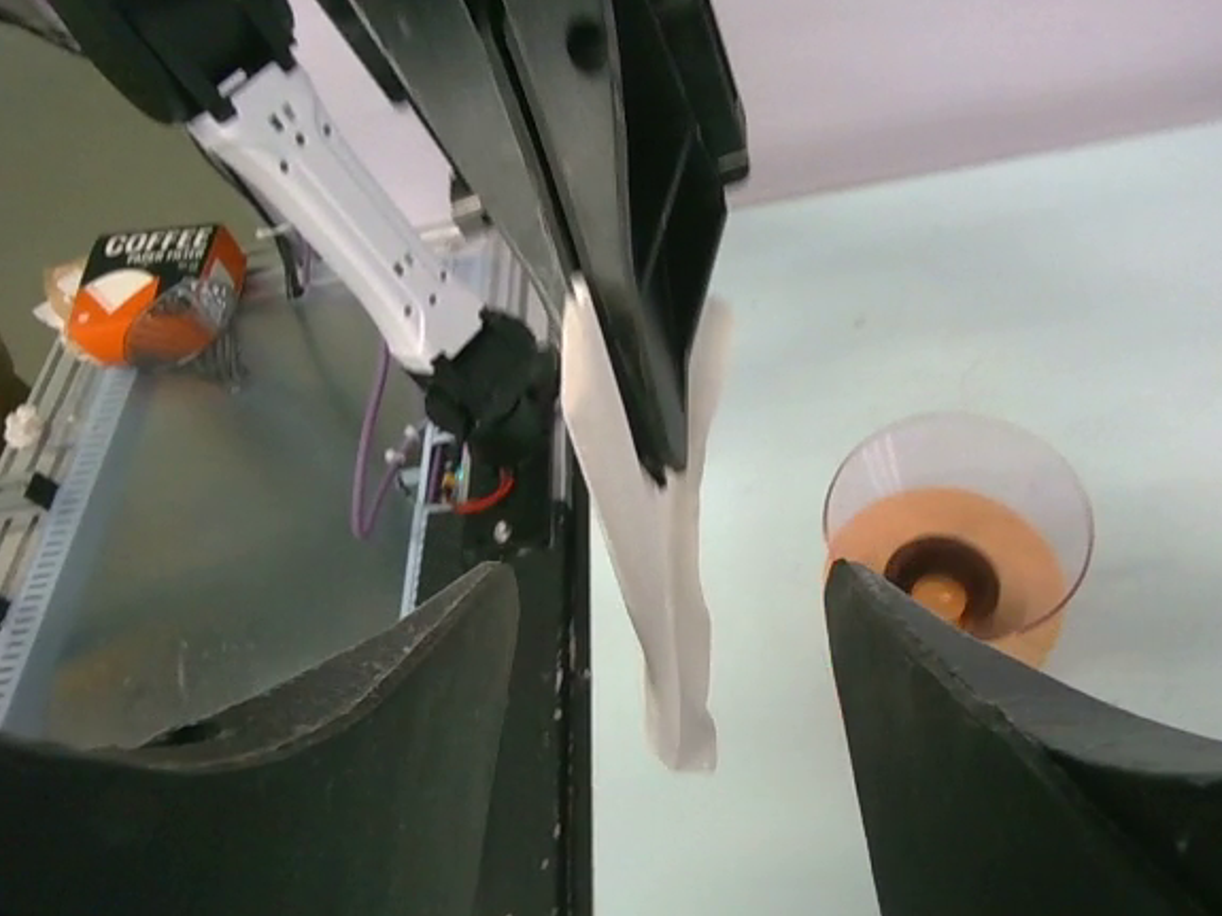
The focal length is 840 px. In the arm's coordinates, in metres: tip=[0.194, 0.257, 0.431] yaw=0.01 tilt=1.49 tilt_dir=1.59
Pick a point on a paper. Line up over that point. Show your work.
Paper: at (651, 523)
Going straight down, the gripper lands at: (783, 908)
Gap right in the picture ~ -0.007 m
Gap up in the picture ~ 0.023 m
Picture right, in the arm's axes = (cos(yaw), sin(yaw)) = (cos(0.01), sin(0.01)) = (1.000, 0.010)
Picture up, in the arm's axes = (-sin(yaw), cos(yaw)) = (-0.010, 1.000)
Move = gap right * picture right + gap up * picture up = -0.007 * (1.000, 0.010) + 0.023 * (-0.010, 1.000) = (-0.007, 0.023) m
New position = tip + move = (0.194, 0.257) + (-0.007, 0.023) = (0.187, 0.280) m
Length of the move = sqrt((-0.007)**2 + 0.023**2) = 0.024 m
Lined up before moving (within 0.02 m)? 0.024 >= 0.02, so no
